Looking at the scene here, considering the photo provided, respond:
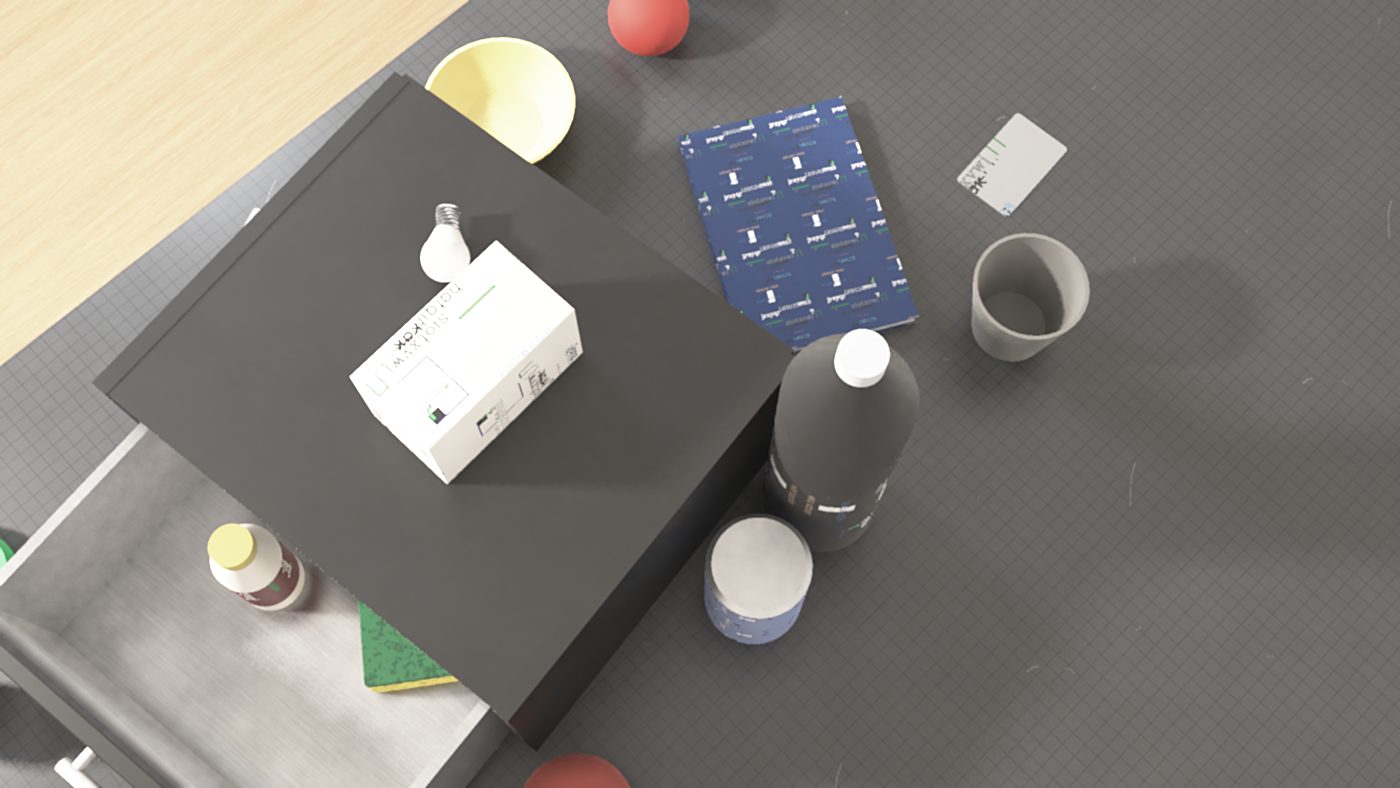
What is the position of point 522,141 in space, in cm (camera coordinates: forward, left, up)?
(123.9, 15.0, 21.4)

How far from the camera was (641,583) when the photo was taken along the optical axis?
3.306ft

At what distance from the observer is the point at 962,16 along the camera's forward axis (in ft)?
4.225

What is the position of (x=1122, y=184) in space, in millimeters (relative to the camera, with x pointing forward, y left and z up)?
(1233, -356, 176)

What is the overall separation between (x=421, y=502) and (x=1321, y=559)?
2.244 ft

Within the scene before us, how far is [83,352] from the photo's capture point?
117.8 cm

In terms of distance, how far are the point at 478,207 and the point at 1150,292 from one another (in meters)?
0.555

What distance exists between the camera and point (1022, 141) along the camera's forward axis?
124.6 cm

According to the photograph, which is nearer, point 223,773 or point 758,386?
point 758,386

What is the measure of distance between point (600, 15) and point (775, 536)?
0.527m

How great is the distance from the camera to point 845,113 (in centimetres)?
124.0

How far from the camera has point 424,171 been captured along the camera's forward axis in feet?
3.386

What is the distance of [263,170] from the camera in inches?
48.55

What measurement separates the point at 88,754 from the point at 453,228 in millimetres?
429

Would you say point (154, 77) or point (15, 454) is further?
point (154, 77)

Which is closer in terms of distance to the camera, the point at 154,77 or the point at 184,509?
the point at 184,509

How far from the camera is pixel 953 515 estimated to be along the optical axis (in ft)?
3.729
